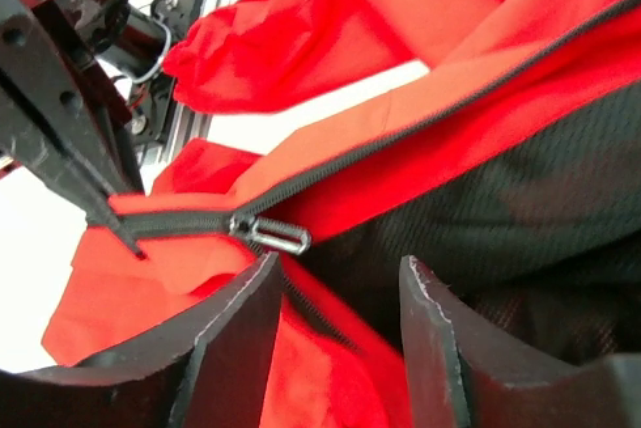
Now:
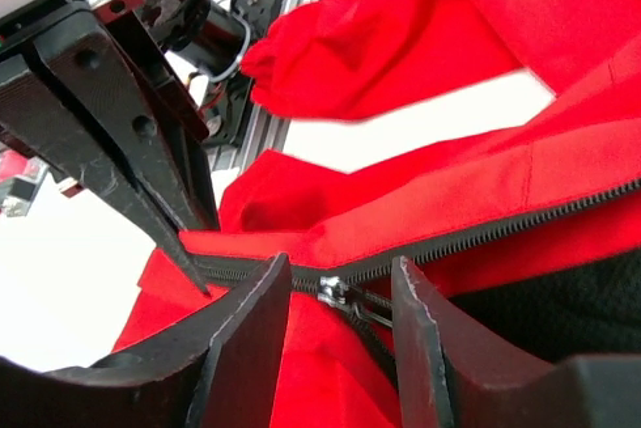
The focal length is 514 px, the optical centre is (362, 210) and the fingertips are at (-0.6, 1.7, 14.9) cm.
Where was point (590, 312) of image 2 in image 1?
[452, 220]
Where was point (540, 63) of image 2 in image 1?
[424, 50]
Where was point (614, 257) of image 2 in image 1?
[463, 176]
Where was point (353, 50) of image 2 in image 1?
[266, 48]
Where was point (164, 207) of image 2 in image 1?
[93, 174]
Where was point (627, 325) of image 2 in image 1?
[478, 225]
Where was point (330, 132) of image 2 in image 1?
[249, 122]
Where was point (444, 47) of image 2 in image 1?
[345, 43]
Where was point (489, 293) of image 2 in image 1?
[379, 218]
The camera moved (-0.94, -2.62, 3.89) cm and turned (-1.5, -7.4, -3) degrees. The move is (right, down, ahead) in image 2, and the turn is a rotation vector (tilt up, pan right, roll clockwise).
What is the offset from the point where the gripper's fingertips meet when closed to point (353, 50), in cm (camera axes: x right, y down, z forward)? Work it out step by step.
In image 1: (266, 48)
Lens distortion: small
Corrected for the turn = (266, 48) rotated by (1.5, 7.4, 3) degrees = (342, 32)
Disparity in y = 32 − 50 = -18 px
Pixels from centre = 32 − 210 = -178 px
Depth = (focal length × move down − pixels from centre × move ahead) / disparity = (514 × (-2.62) − (-178) × 3.89) / (-18) = (-1346.68 − (-692.42)) / (-18) = -654.26 / (-18) = 36.3 cm
Right of the camera = (x − centre x) × depth / focal length = (353 − 362) × 36.3 / 514 = -0.6 cm
Down from the camera = (y − centre y) × depth / focal length = (50 − 210) × 36.3 / 514 = -11.3 cm
From the fingertips = (right, down, depth) − fingertips = (-0.6, -11.3, 36.3) − (-0.6, 1.7, 14.9) = (0.0, -13.0, 21.4) cm
Between the fingers? no
